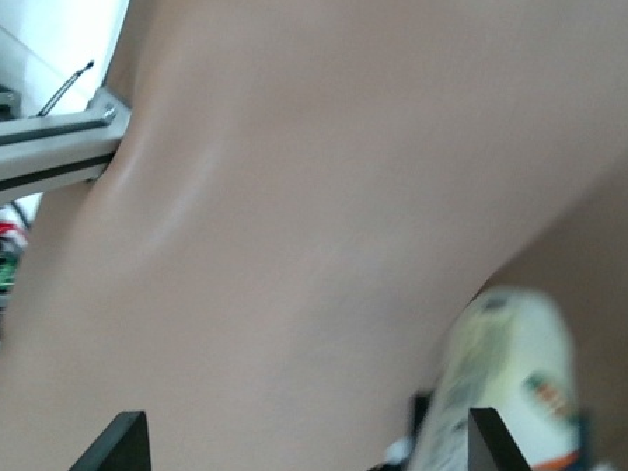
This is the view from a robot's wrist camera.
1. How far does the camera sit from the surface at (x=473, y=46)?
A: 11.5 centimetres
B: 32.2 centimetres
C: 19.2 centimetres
B
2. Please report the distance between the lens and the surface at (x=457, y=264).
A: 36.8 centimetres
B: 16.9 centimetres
A
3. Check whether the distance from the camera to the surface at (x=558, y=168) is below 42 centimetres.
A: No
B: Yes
B
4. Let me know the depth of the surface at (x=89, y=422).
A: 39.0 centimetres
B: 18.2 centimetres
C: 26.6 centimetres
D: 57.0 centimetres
D
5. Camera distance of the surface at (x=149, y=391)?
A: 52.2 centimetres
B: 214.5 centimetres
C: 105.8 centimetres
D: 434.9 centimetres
A
